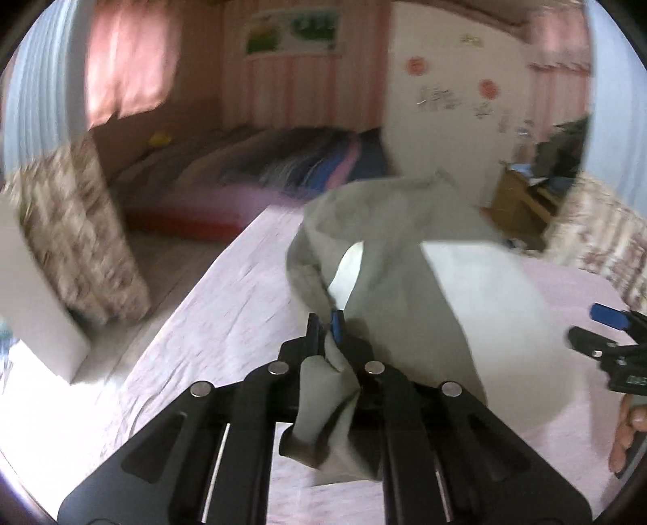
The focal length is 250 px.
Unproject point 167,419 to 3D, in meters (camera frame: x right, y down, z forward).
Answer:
(-0.044, 0.045, 0.049)

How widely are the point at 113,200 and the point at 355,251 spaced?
89.00 inches

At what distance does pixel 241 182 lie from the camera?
1.31 m

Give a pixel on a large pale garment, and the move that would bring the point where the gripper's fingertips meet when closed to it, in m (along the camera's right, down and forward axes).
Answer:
[404, 259], offset (0.060, -0.035, 0.049)

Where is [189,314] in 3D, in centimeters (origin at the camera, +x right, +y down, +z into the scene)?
(-17.1, 7.0, 28.0)

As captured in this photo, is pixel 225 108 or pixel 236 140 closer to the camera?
pixel 236 140

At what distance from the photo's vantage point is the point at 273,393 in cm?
6.9

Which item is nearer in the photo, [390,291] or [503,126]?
[390,291]

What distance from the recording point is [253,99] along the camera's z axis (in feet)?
9.38

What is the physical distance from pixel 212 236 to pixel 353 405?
5.537 ft

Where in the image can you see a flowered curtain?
(77,226)

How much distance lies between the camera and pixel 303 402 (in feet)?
0.22

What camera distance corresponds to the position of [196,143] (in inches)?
81.79

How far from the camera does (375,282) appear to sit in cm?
16.4

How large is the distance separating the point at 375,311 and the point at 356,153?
6.321 feet

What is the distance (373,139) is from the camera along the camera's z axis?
248.9 cm

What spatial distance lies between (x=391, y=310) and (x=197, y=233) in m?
1.72

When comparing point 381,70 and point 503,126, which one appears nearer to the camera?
point 503,126

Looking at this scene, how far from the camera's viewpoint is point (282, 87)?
8.801ft
